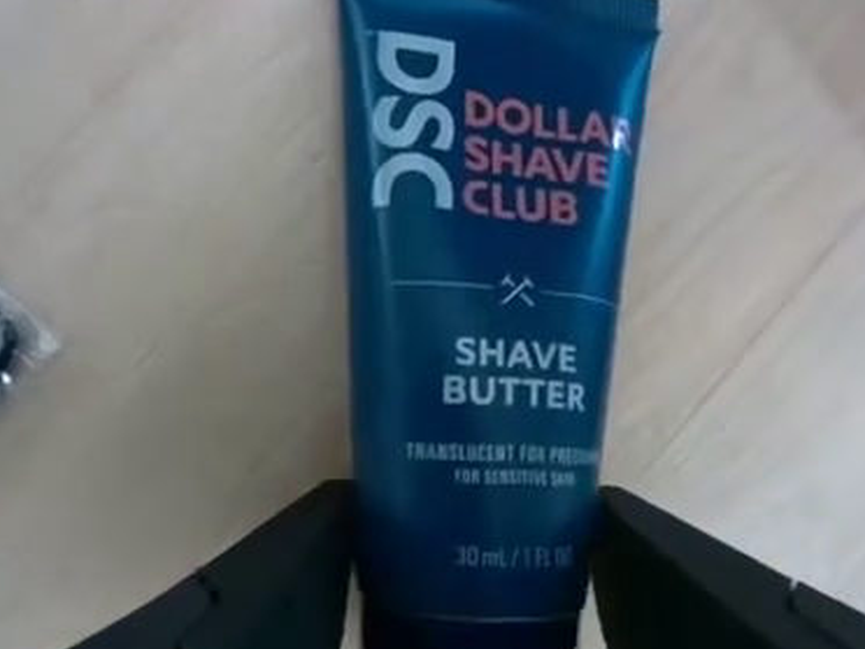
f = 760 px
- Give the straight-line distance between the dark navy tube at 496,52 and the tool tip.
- around 6.2cm
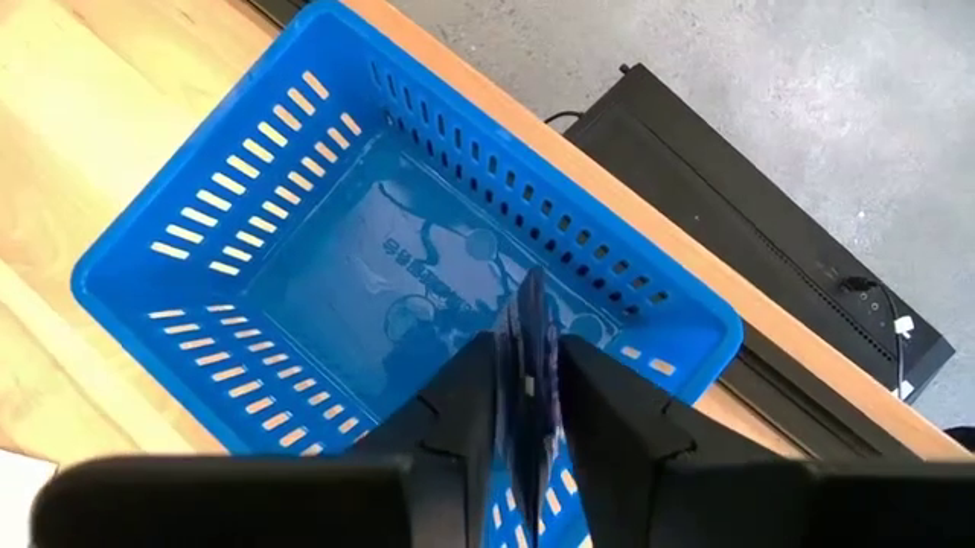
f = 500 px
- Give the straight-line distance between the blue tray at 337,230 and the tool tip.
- around 11.5cm
